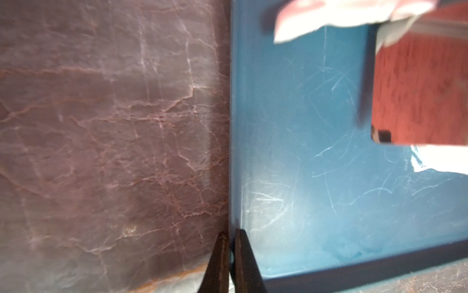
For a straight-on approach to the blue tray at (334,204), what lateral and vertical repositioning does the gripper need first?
right 6.6 cm, up 0.8 cm

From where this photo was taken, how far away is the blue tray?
10.7 cm

